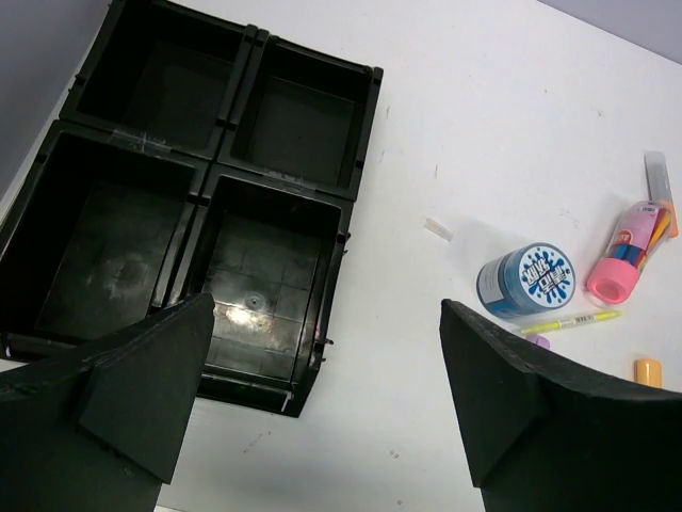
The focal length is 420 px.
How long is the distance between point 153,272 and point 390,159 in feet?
0.877

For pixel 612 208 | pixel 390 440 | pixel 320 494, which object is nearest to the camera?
pixel 320 494

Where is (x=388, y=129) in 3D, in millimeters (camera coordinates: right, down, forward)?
(53, -146, 468)

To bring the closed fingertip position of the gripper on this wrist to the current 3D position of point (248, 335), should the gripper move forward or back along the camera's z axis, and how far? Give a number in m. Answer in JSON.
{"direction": "forward", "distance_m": 0.230}

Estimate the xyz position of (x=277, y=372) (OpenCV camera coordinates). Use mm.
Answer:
(-57, 102, 377)

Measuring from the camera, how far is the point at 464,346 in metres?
0.119

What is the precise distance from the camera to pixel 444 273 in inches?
17.29

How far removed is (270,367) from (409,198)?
8.91 inches

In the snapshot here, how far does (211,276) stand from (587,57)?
0.574m

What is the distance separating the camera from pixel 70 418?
74 mm

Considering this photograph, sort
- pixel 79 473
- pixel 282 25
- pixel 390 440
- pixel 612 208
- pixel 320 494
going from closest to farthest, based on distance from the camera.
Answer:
pixel 79 473, pixel 320 494, pixel 390 440, pixel 282 25, pixel 612 208

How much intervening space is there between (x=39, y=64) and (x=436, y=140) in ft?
1.348

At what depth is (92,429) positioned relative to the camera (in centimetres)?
8.0

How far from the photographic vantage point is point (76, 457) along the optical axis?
0.248 ft

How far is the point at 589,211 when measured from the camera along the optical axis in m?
0.502

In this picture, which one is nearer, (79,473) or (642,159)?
(79,473)

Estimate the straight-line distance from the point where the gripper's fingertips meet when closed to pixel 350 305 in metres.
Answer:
0.261

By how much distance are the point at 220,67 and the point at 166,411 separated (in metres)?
0.417

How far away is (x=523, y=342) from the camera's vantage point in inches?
3.95

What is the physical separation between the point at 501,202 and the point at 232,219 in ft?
0.977

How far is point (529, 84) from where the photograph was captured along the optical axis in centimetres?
53.2

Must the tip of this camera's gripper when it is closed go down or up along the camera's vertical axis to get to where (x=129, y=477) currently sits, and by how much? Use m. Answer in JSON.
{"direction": "down", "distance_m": 0.033}

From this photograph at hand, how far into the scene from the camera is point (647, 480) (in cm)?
5.2

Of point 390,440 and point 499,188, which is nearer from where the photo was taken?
point 390,440

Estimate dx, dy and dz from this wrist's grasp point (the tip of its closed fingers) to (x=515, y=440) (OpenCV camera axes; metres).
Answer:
(0.041, 0.020, -0.065)

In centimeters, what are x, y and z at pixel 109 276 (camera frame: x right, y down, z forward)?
(-20.4, 1.5, 36.6)

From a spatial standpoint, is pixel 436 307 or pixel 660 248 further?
pixel 660 248
